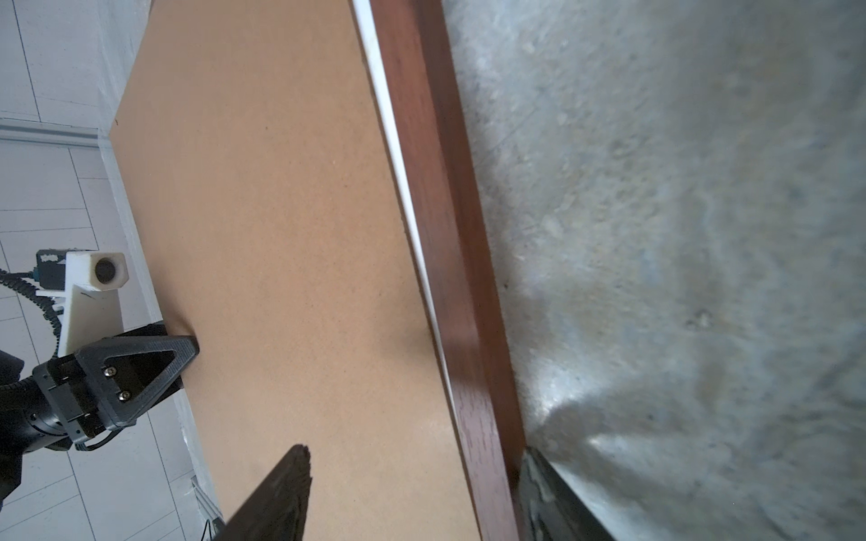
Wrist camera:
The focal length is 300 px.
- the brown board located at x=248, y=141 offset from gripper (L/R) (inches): 3.5 left
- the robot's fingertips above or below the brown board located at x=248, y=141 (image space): below
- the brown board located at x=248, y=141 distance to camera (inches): 6.3
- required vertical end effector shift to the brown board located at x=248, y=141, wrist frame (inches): 3.2 up
